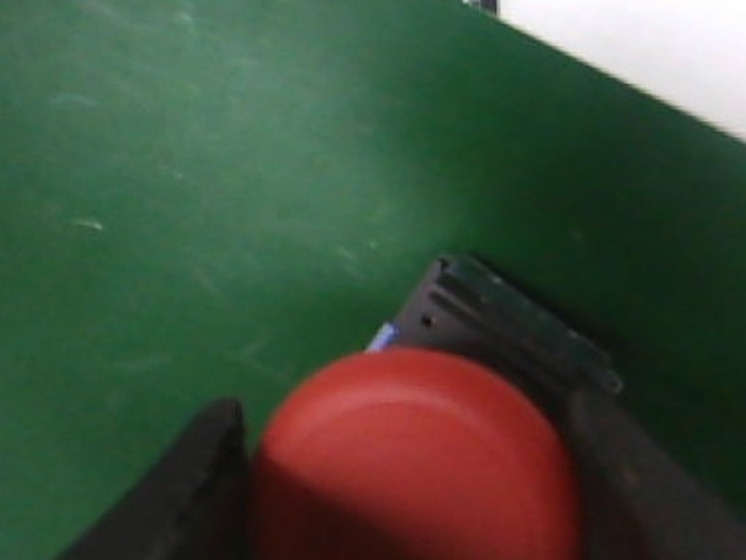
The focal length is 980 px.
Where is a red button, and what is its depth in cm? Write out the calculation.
Location: (415, 491)
Endpoints: (252, 521), (579, 521)
Apparent size = 579 - 252 = 327 px
Physical size ≈ 3.4 cm
Depth = focal length * physical size / apparent size = 980 * 3.4 / 327 = 10.2 cm
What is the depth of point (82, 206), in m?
0.183
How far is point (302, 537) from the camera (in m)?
0.101
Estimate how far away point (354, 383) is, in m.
0.103
